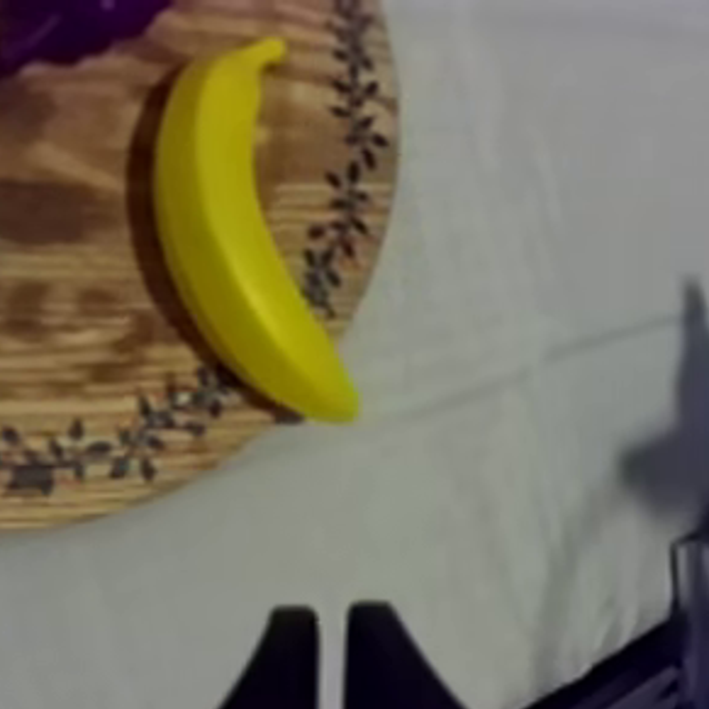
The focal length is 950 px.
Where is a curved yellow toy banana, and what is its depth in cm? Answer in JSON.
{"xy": [247, 308], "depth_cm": 32.3}
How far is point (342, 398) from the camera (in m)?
0.348
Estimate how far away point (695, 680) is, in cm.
51.1
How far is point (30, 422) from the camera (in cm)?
32.5
